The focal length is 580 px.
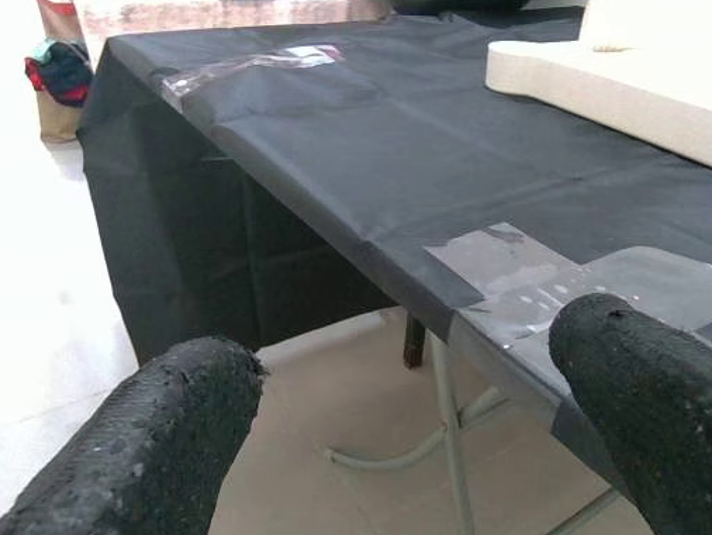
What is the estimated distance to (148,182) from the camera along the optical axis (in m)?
0.77

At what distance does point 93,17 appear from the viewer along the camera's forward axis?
0.97 m

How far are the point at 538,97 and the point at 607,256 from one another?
0.28 meters

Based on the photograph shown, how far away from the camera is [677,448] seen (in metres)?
0.07

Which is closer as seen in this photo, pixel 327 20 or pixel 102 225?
pixel 102 225

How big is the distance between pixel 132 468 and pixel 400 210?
0.25 metres

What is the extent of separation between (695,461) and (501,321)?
0.502 feet

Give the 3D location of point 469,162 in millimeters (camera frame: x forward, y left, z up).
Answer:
(364, -72, 66)

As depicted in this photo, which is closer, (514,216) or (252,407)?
(252,407)

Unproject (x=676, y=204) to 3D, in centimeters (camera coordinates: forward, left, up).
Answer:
(31.7, -18.0, 3.5)

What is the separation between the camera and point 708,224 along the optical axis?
297 millimetres

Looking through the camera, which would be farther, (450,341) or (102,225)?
(102,225)

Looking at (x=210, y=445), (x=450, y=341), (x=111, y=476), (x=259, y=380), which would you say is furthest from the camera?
(x=450, y=341)

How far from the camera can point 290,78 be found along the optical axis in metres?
0.52

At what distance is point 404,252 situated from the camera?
265 mm

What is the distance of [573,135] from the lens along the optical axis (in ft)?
1.35

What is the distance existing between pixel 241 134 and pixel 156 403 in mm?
355

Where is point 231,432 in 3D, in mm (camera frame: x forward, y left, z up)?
(93, 20, -27)

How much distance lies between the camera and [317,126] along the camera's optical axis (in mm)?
416

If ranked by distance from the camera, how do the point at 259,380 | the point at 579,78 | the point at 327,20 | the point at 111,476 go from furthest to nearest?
the point at 327,20 > the point at 579,78 > the point at 259,380 > the point at 111,476

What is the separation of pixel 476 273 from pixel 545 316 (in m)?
0.04

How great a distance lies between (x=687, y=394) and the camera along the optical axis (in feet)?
0.22

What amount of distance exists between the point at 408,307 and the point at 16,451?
102.0 cm
